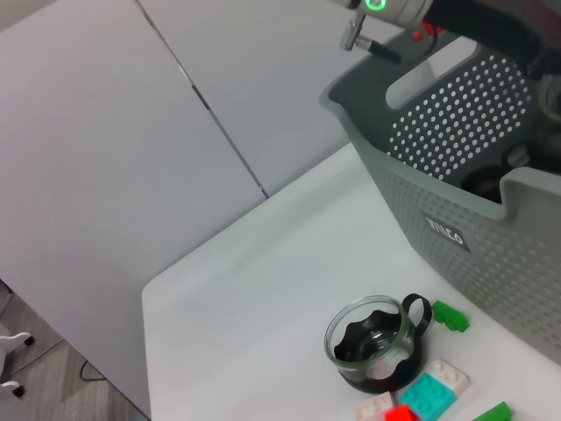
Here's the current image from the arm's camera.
Q: Guess how far the bin seen at (x=491, y=238) is from the lens. Answer in inches.
A: 13 in.
Q: depth from camera for the point at (x=60, y=406)
Answer in inches.
A: 78 in.
Q: Give an estimate of the distance between the bin seen at (x=491, y=238) and the point at (x=266, y=311). Answer in inches.
A: 13 in.
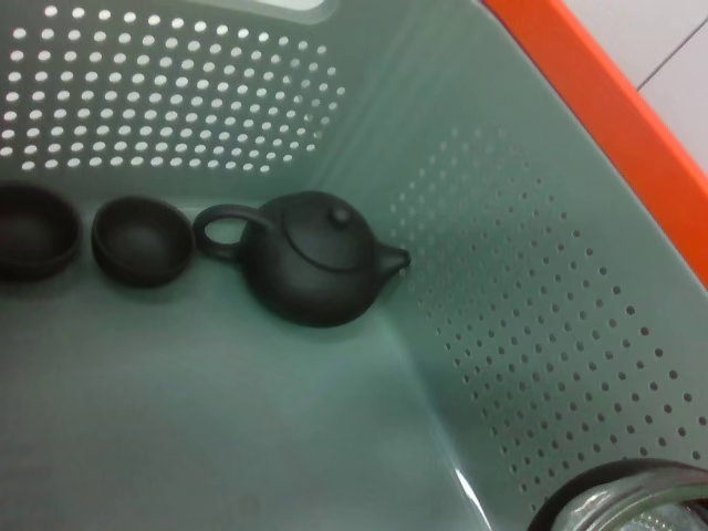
Q: Guess how far the bin seen at (x=531, y=288) is from the lens. Answer in inches.
A: 12 in.
Q: depth from camera for the dark teapot seen at (x=315, y=260)
Answer in inches.
A: 14 in.
Q: Give an estimate of the distance between the point at (x=549, y=492) and the point at (x=566, y=218). Answer in inches.
A: 5 in.
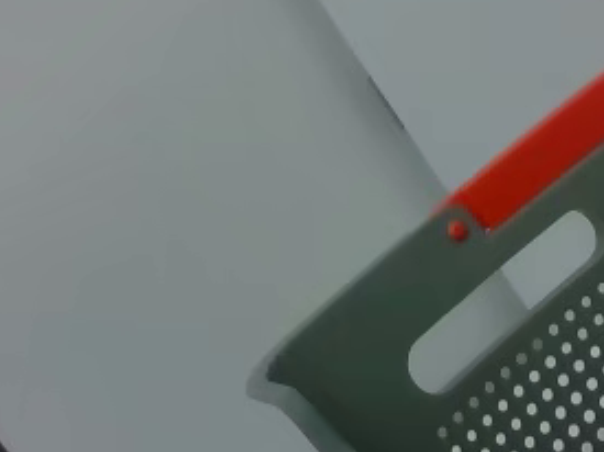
Q: Guess how far the point at (x=319, y=150) is from the lens. Answer in inches.
A: 34 in.
Q: depth from camera for the point at (x=468, y=84)
Answer in inches.
A: 32 in.
Q: Give an estimate of the distance between the point at (x=389, y=84) and the point at (x=53, y=297). Answer in inches.
A: 10 in.
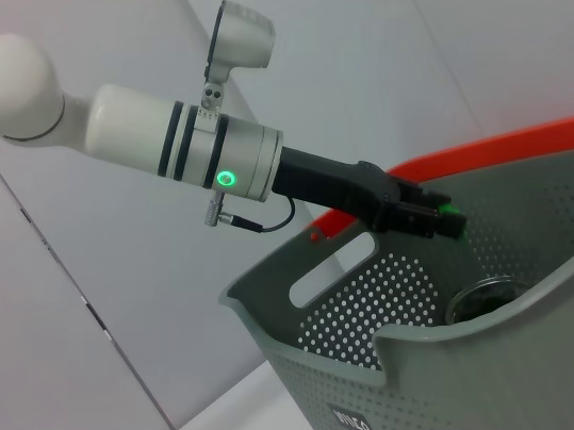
Q: Guess how far the storage bin seen at (x=527, y=375) is from the lens. Answer in inches.
A: 12 in.
Q: depth from camera for the point at (x=568, y=218)
Answer in inches.
A: 21 in.
Q: Give an estimate of the distance between the point at (x=502, y=155) and the storage bin seen at (x=527, y=375). Answer in inches.
A: 12 in.
